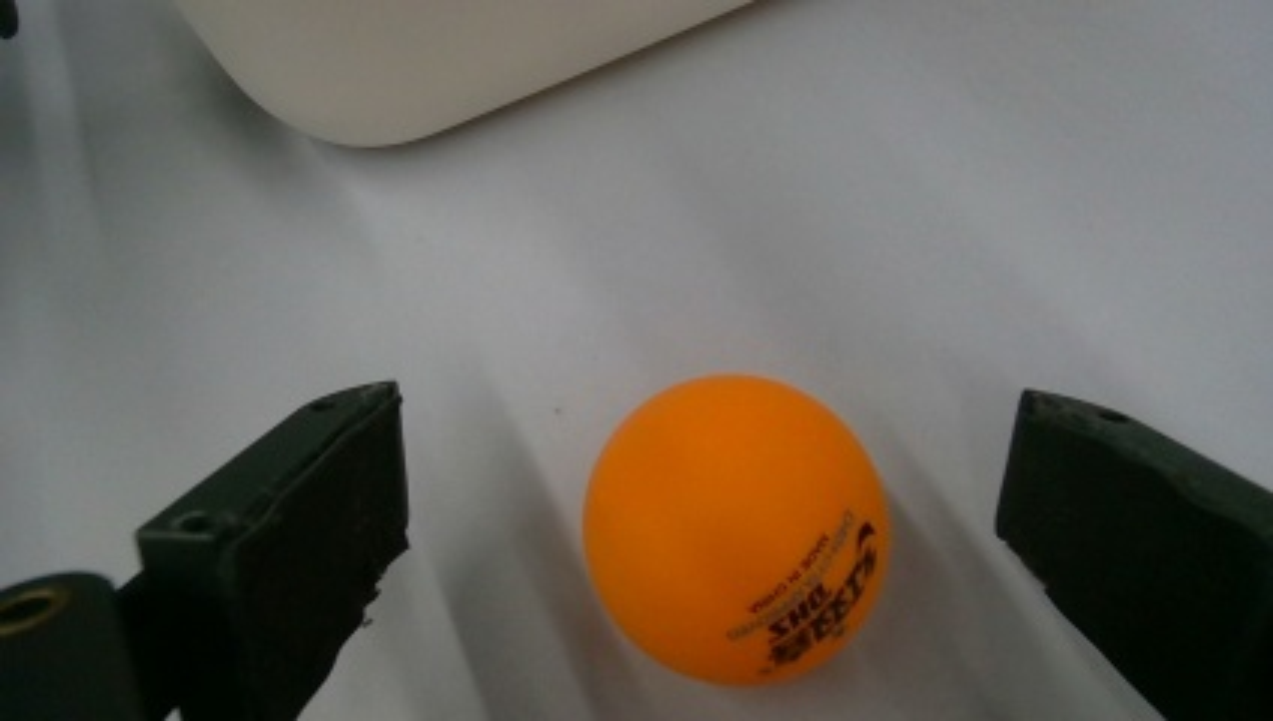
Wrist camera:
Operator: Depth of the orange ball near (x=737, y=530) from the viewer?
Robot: 71 millimetres.
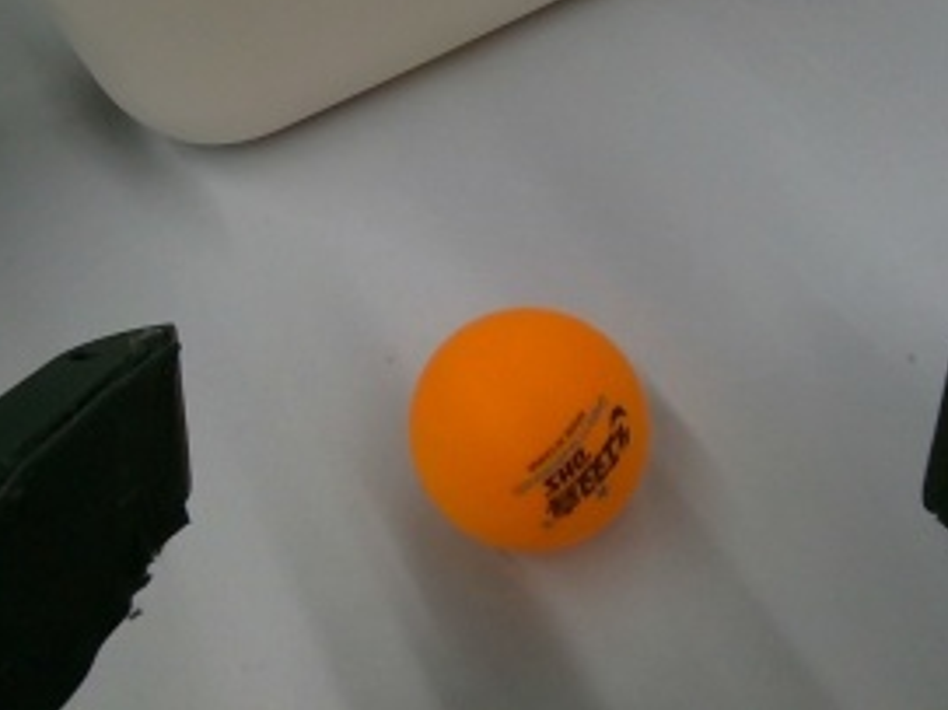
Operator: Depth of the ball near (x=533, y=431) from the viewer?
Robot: 111 millimetres.
